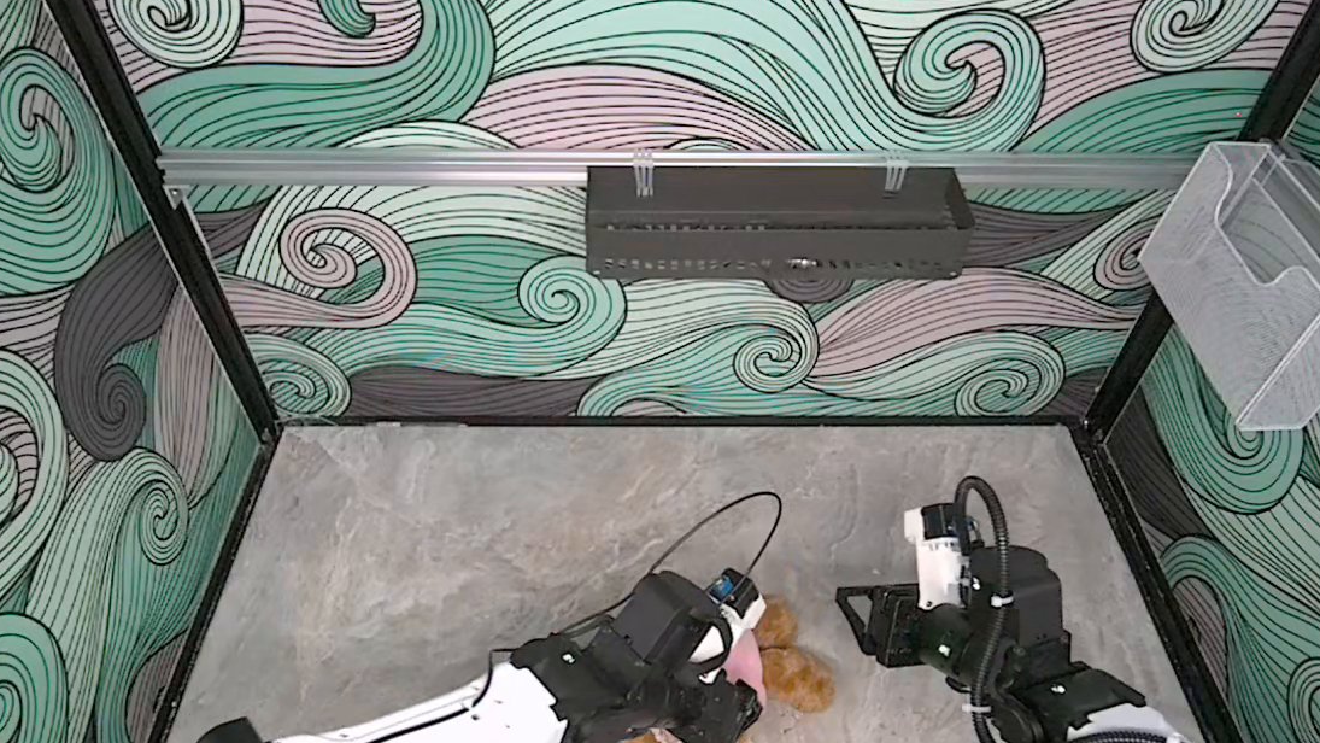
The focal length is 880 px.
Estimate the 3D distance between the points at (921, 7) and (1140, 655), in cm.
73.7
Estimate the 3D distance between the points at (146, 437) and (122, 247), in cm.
20.6
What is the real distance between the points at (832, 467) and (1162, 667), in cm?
45.0
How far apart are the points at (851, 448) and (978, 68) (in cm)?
49.0
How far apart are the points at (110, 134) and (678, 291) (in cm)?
64.2
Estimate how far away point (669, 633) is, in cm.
64.3
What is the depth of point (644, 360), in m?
1.197
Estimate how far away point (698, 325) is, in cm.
115.2
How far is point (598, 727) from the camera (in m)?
0.596
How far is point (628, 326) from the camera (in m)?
1.156
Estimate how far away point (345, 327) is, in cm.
115.7
